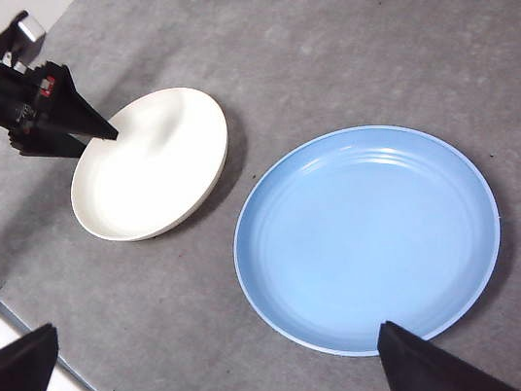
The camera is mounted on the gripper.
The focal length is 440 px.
1. Gripper needs to go left or right to reach the blue plate seen at (370, 228)?
right
2. fingertips to the white plate seen at (142, 182), forward component along the approach axis only in inches?
15.1 inches
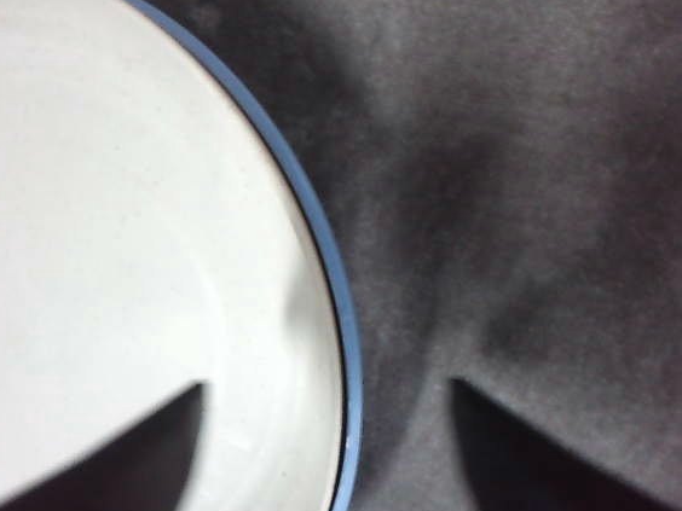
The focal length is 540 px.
3. Gripper needs to go left or right to reach the white plate seen at (126, 256)?
left
4. fingertips to the white plate seen at (126, 256), forward component along the approach axis only in inches?
1.6 inches
